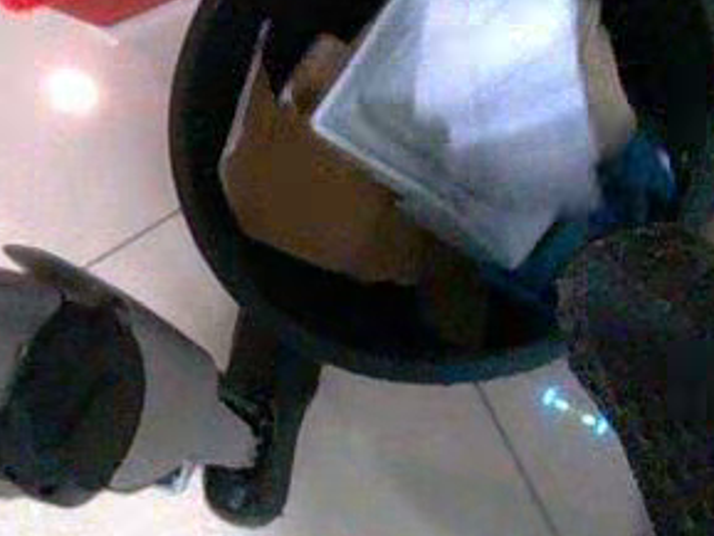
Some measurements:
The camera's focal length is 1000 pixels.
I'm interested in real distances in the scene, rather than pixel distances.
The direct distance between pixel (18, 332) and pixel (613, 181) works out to 34.3 cm.
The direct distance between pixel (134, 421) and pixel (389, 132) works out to 22.3 cm.
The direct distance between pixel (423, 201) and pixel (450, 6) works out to 10.8 cm.
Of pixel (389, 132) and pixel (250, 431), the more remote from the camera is pixel (250, 431).
